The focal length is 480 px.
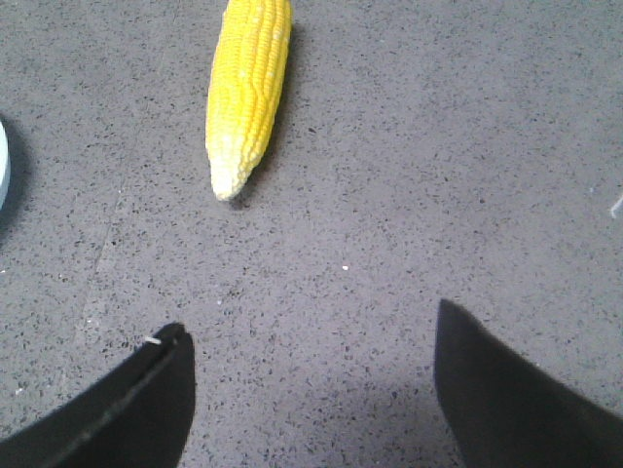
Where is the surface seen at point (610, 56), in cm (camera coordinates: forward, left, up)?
(38.9, -24.4, 13.4)

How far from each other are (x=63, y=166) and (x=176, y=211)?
89 millimetres

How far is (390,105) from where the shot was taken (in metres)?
0.359

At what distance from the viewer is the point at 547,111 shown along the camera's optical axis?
1.169ft

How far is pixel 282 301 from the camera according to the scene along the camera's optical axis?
0.908ft

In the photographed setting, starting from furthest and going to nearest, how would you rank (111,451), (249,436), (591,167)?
1. (591,167)
2. (249,436)
3. (111,451)

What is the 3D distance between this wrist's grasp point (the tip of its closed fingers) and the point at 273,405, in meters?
0.146

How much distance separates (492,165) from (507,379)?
0.271 m

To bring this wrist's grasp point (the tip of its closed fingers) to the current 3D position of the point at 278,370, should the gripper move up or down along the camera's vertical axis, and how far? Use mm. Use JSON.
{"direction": "down", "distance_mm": 47}

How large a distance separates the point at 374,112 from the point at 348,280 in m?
0.138

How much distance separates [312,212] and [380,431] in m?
0.134

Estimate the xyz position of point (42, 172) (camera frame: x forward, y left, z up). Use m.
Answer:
(0.325, 0.179, 0.034)

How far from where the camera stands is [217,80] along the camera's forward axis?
12.50 inches

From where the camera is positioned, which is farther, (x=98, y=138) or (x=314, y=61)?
(x=314, y=61)

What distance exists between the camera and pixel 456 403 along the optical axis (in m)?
0.105

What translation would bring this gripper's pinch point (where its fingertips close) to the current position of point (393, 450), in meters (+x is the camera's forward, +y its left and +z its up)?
(0.120, -0.039, -0.079)

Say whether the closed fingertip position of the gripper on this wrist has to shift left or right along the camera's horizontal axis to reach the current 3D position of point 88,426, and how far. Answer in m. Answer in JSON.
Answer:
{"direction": "left", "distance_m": 0.036}

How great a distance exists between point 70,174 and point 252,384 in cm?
19.0

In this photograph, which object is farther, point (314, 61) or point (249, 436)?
point (314, 61)

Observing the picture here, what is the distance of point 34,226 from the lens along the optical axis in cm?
30.3

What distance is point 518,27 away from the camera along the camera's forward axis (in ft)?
1.339

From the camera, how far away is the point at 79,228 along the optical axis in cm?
30.2

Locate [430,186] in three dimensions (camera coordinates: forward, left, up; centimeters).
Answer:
(32.0, -8.2, 2.4)

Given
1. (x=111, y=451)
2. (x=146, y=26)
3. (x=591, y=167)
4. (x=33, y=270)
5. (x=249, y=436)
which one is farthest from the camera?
(x=146, y=26)

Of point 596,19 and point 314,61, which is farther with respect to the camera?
point 596,19

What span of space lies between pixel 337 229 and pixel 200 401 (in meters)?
0.127

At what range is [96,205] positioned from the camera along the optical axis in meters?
0.311
